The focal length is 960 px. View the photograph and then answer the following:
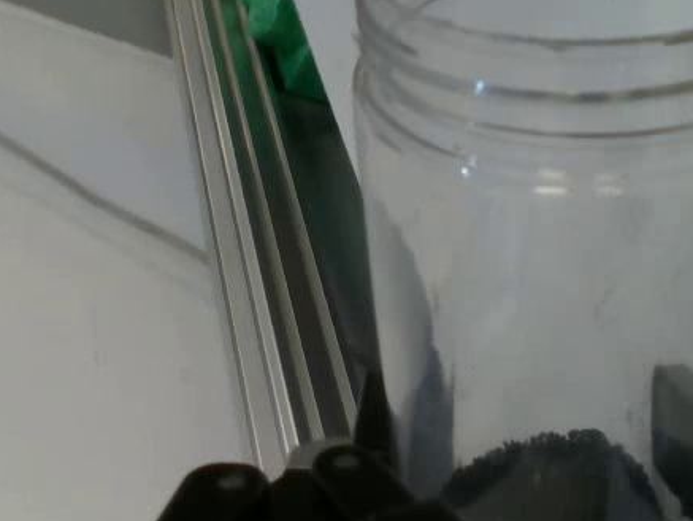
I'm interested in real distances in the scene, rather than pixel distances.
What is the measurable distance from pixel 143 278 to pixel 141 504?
18.3 cm

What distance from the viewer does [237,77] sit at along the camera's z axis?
800 millimetres

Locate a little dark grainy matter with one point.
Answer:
(539, 470)

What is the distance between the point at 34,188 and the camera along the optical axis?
2.287 ft

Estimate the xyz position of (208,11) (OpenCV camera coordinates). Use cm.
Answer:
(-12.4, -22.4, 86.4)

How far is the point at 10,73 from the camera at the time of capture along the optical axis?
773mm

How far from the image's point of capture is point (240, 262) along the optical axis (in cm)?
65.8

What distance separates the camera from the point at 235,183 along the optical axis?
27.46 inches

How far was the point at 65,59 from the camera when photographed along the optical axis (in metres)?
0.824

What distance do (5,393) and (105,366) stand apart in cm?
6.7

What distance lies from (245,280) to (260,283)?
2.2 centimetres

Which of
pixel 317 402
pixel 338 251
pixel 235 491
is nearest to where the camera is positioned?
pixel 235 491

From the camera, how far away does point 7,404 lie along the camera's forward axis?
0.564 meters

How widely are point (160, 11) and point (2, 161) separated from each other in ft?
1.042

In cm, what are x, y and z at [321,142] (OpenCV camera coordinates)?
(-2.3, -10.6, 85.5)

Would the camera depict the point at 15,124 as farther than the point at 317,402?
Yes

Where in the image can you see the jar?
(582, 219)

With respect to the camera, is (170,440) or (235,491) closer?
(235,491)

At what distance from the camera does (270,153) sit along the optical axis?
2.421 feet
